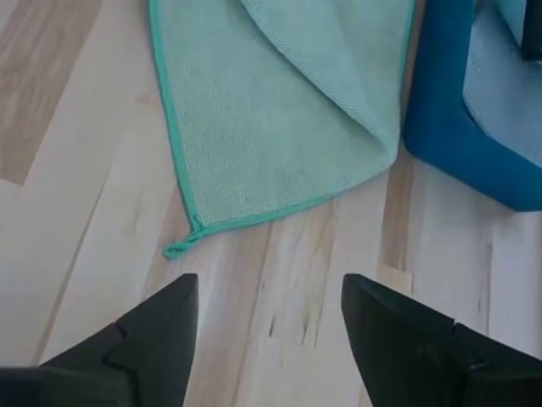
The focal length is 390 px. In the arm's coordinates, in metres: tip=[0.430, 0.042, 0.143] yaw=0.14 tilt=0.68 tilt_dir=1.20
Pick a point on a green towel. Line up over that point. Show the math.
Green towel: pixel (278, 68)
Where the gripper would land: (162, 298)
Gap right in the picture: about 0.086 m
Gap up in the picture: about 0.182 m
Picture right, in the arm's axes = (cos(yaw), sin(yaw)) = (cos(0.14), sin(0.14)) = (0.990, 0.140)
Picture up, in the arm's axes = (-sin(yaw), cos(yaw)) = (-0.140, 0.990)
Move = gap right * picture right + gap up * picture up = 0.086 * (0.990, 0.140) + 0.182 * (-0.140, 0.990) = (0.060, 0.192) m
Goal = tip + move = (0.430, 0.042) + (0.060, 0.192) = (0.490, 0.234) m
Distance to move = sqrt(0.060^2 + 0.192^2) = 0.201 m
Already lined up (within 0.02 m)? 0.201 >= 0.02, so no
